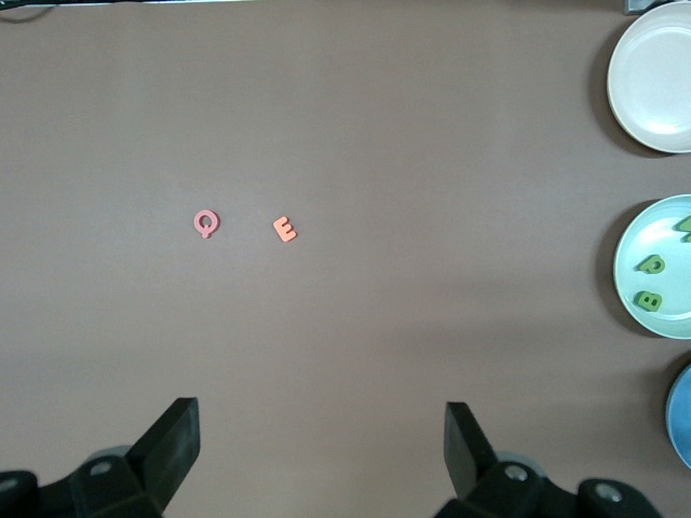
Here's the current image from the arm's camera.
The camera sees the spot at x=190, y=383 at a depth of 59.4cm.
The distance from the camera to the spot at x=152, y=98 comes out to 57.9cm.
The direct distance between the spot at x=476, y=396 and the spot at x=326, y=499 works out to 26.2cm.
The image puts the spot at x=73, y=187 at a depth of 58.3cm.
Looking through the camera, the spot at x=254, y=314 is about 59.1cm away.
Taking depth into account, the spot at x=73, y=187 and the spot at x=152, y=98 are 16.7cm apart.
